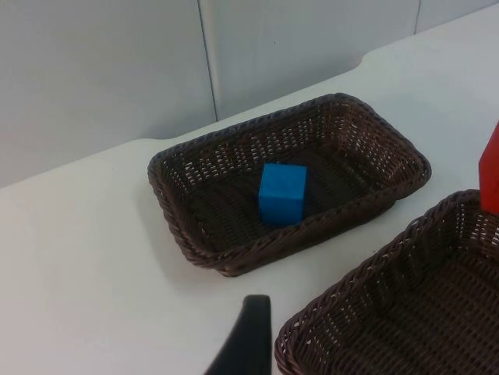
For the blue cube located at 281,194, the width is 2 inches.
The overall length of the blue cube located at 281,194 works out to 3 inches.
